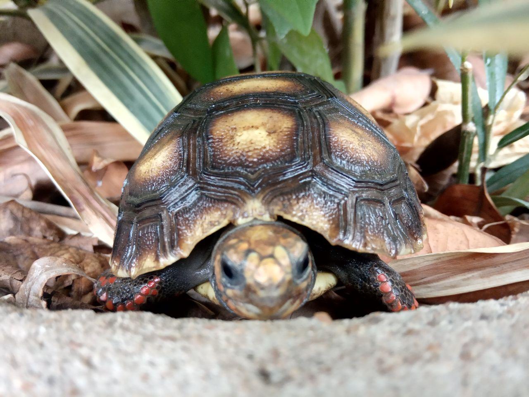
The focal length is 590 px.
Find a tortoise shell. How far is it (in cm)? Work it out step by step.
Location: (264, 172)
Opposite edges: (124, 182), (403, 163)
Apparent span = √((403 − 124)² + (182 − 163)²) = 280 px
Physical span ≈ 8.6 cm
Depth = focal length × physical span ÷ apparent span = 590 × 8.6 ÷ 280 = 18.1 cm
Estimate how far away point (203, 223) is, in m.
0.172
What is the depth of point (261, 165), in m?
0.176
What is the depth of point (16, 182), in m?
0.251
